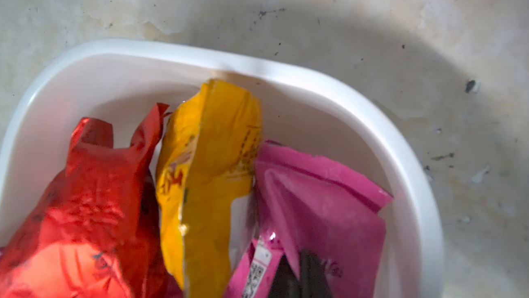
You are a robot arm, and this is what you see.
is the robot hand on the right or left of the orange-yellow tea bag seen at 212,141 in this shot?
Answer:
right
Picture-wise, does getting the orange-yellow tea bag seen at 212,141 to the red tea bag seen at 79,274 require moving it down or up?
Answer:
down
Alignment check: must the red tea bag seen at 79,274 move left or right in the picture to be in line with the fixed gripper?
Answer:
right
Would the gripper fingertips undershoot the orange-yellow tea bag seen at 212,141 given a forward move of 20mm? (yes/no)
Answer:
no
